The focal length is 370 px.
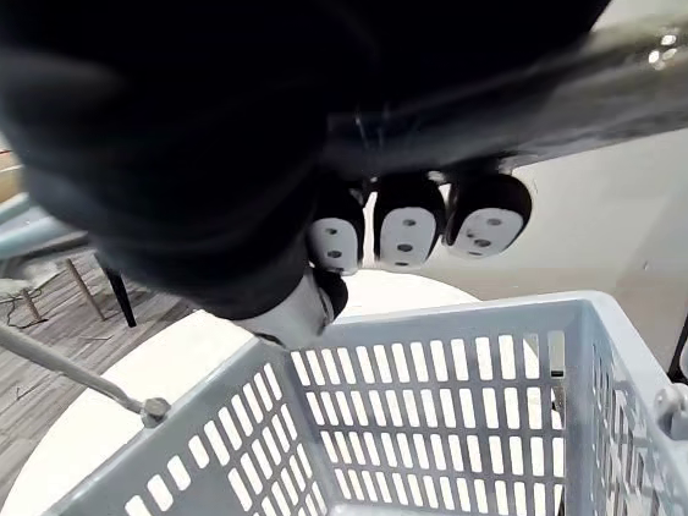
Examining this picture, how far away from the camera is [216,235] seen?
6.3 cm

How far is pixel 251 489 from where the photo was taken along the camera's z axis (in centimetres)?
23.3

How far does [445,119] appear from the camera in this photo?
0.074 m

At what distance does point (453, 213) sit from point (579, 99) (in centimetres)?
3.5

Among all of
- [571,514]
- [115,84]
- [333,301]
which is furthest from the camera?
[571,514]

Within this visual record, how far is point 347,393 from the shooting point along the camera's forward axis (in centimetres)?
27.6

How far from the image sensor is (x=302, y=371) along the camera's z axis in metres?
0.287

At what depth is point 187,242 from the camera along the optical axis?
0.204ft

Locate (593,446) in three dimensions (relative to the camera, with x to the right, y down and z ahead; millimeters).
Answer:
(149, 113, 217)

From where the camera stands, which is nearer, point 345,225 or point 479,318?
point 345,225

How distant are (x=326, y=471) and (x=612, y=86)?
1.001ft

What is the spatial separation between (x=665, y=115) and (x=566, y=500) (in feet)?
0.920

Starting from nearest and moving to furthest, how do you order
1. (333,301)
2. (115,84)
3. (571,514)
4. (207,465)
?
(115,84), (333,301), (207,465), (571,514)

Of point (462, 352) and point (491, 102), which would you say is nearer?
point (491, 102)

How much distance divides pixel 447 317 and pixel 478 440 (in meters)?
0.094

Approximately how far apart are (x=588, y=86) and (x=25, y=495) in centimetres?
60.8

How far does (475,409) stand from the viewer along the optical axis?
0.793ft

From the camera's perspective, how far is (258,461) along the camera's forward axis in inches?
9.47

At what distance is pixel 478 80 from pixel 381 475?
29.6 centimetres

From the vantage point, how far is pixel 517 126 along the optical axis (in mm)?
74

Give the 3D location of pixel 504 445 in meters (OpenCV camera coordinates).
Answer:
(0.111, 0.131, 0.253)

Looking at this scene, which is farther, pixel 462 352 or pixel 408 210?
pixel 462 352

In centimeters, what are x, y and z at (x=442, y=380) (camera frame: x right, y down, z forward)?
(6.7, 8.3, 24.6)
